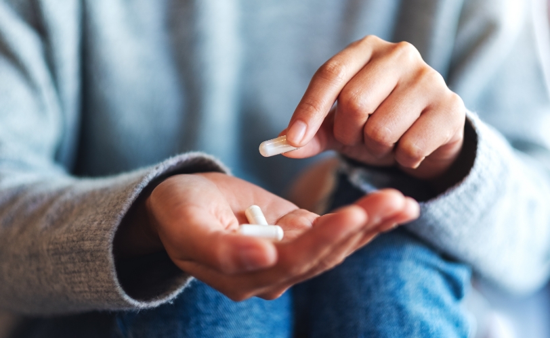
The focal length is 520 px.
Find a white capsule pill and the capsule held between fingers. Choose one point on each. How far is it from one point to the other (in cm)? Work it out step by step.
White capsule pill: at (262, 231), depth ≈ 22.6 cm
Capsule held between fingers: at (276, 147), depth ≈ 26.8 cm
Gap across the image ≈ 3.9 cm
Depth gap = 26.8 − 22.6 = 4.2 cm
Distance = √(gap across the image² + depth gap²) = √(3.9² + 4.2²) = 5.7 cm
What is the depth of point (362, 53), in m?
0.275
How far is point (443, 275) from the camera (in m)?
0.319
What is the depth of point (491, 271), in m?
0.333
